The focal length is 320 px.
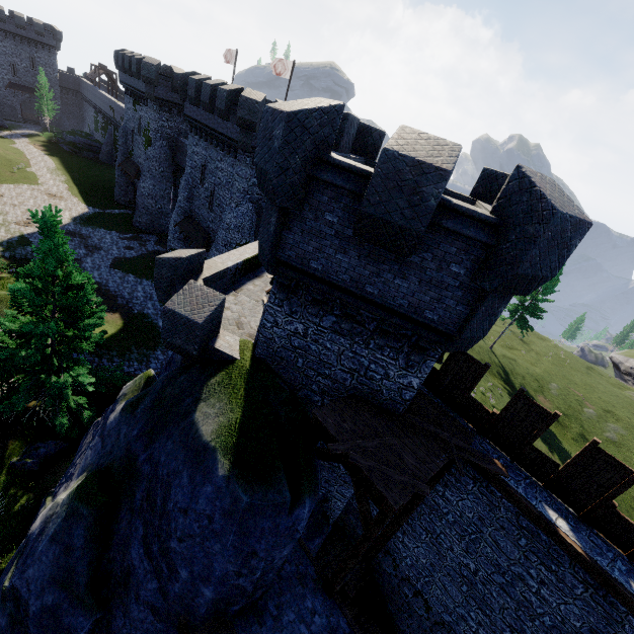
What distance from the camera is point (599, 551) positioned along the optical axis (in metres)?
7.76

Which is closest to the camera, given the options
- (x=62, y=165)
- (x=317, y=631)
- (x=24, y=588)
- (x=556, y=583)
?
(x=556, y=583)

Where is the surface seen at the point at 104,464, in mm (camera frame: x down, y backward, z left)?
(4929, -10800, 7087)

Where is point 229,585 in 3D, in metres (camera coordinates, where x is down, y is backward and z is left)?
(6.90, -8.27, 2.24)

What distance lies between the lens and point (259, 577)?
840cm

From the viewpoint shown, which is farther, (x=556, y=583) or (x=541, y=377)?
(x=541, y=377)

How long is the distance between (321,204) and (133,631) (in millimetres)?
12650

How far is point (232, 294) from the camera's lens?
1469 centimetres

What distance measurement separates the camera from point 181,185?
98.7 ft

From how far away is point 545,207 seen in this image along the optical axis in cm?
573

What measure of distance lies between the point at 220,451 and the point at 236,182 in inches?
830

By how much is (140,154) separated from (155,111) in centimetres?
592

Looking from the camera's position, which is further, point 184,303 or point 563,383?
point 563,383

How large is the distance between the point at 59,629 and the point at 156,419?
6.50 metres

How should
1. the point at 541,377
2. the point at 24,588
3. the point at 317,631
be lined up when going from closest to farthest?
the point at 317,631 → the point at 24,588 → the point at 541,377

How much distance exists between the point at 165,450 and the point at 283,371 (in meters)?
4.17

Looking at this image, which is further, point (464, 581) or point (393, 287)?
point (464, 581)

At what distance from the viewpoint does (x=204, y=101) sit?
2410cm

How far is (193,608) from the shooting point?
8.42m

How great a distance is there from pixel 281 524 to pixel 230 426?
9.03 ft

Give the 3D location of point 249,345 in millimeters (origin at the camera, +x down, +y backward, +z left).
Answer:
(964, -10826, 2239)

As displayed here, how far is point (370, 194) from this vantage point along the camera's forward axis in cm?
646

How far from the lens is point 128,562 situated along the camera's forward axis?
934 centimetres
